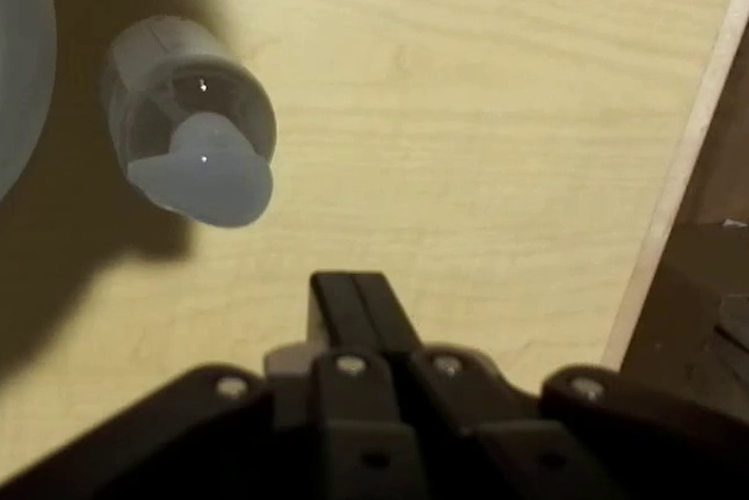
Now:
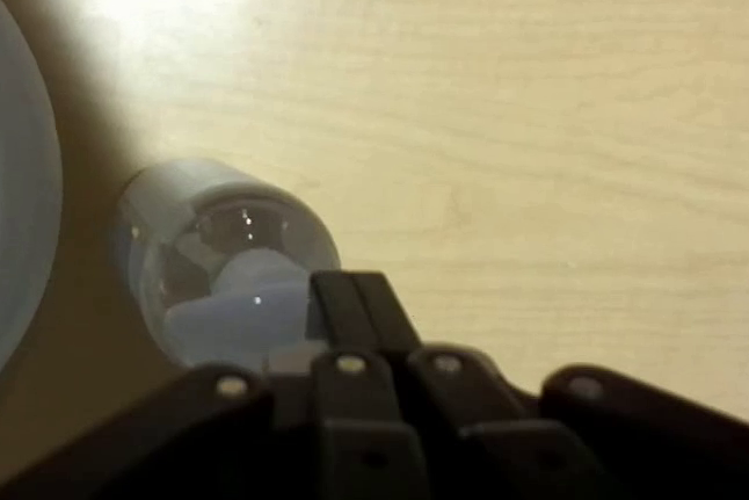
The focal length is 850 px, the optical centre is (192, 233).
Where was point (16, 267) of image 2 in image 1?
[19, 106]
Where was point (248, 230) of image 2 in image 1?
[203, 95]
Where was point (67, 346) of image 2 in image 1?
[62, 172]
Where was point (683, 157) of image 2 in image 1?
[607, 21]
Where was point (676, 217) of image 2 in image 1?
[595, 75]
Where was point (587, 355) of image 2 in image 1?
[503, 191]
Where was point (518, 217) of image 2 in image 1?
[453, 72]
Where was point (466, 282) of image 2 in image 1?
[403, 127]
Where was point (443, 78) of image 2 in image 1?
out of view
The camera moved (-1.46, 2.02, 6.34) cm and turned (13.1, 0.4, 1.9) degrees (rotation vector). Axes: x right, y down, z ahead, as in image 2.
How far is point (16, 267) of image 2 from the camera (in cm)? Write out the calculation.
Same point in image 1: (19, 106)
Lens distortion: small
Without the rotation = (19, 106) rotated by (-13.1, -0.4, -1.9) degrees = (13, 307)
Parallax in y = 307 - 267 = 40 px
Pixels from centre = 307 - 233 = 74 px
Depth = (focal length * move down - pixels from centre * move ahead) / parallax = (850 * 2.02 - 74 * 6.34) / 40 = (1717 - 469.16) / 40 = 1247.84 / 40 = 31.2 cm
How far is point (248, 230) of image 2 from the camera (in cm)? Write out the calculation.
Same point in image 1: (203, 95)
Lens distortion: small
Without the rotation = (203, 95) rotated by (-13.1, -0.4, -1.9) degrees = (196, 290)
Parallax in y = 290 - 230 = 60 px
Pixels from centre = 290 - 233 = 57 px
Depth = (focal length * move down - pixels from centre * move ahead) / parallax = (850 * 2.02 - 57 * 6.34) / 60 = (1717 - 361.38) / 60 = 1355.62 / 60 = 22.6 cm
